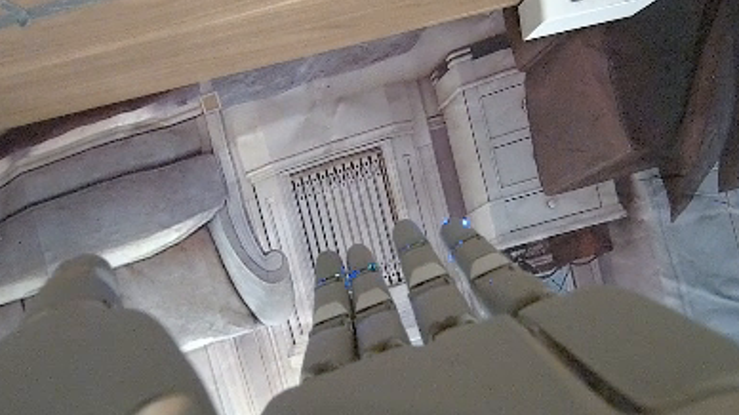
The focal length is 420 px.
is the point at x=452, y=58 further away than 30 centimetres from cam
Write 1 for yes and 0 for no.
1
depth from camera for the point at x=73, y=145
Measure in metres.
0.613 metres
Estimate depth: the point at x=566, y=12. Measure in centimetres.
58.5 centimetres
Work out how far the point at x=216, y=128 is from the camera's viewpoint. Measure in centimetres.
62.0 centimetres
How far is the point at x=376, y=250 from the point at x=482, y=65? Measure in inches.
11.4 inches
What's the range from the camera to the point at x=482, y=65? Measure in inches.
25.6 inches
